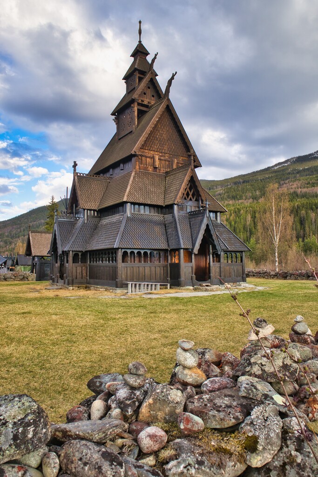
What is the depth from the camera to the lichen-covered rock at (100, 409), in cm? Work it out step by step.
Edges: (98, 399), (98, 419)
True size parallel to the image plane ≈ 29.3 cm
Apparent size = 419 − 399 = 20 px
Focal length ≈ 330 px
Distance from the camera = focal length × true size / apparent size = 330 × 29.3 / 20 = 483.4 cm
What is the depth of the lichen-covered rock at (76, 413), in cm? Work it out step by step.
Edges: (66, 414), (89, 414)
True size parallel to the image plane ≈ 34.2 cm
Apparent size = 89 − 66 = 23 px
Distance from the camera = focal length × true size / apparent size = 330 × 34.2 / 23 = 490.7 cm
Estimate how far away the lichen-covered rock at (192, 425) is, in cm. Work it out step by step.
Edges: (177, 423), (204, 423)
True size parallel to the image plane ≈ 32.2 cm
Apparent size = 204 − 177 = 27 px
Distance from the camera = focal length × true size / apparent size = 330 × 32.2 / 27 = 393.6 cm
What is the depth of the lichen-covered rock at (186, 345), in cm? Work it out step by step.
Edges: (178, 342), (194, 345)
True size parallel to the image plane ≈ 27.8 cm
Apparent size = √((194 − 178)² + (345 − 342)²) = 16 px
Distance from the camera = focal length × true size / apparent size = 330 × 27.8 / 16 = 573.4 cm
